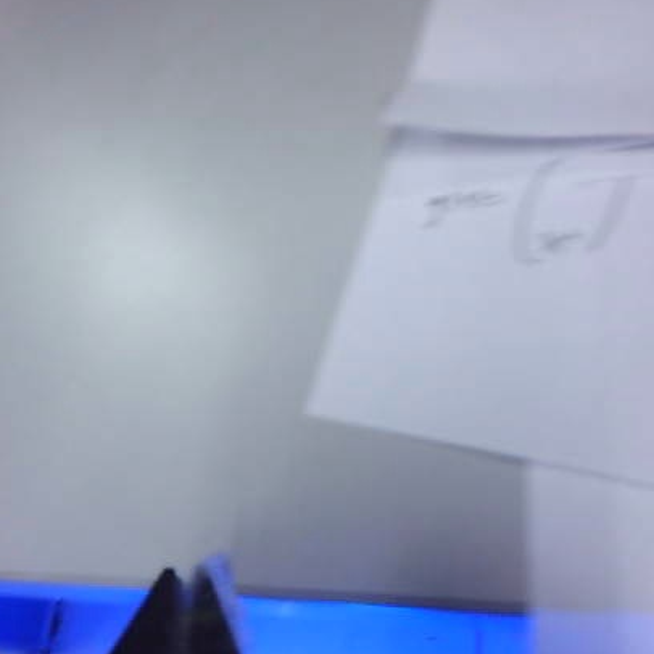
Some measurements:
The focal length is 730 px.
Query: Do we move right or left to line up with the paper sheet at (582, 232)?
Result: Right, judging by the image.
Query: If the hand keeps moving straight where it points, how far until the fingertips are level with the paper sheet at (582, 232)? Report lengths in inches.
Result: Estimated 2.4 in.
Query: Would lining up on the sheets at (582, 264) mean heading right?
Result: Yes.
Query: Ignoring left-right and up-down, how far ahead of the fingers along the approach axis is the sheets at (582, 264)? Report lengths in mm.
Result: Roughly 56 mm ahead of the tips.
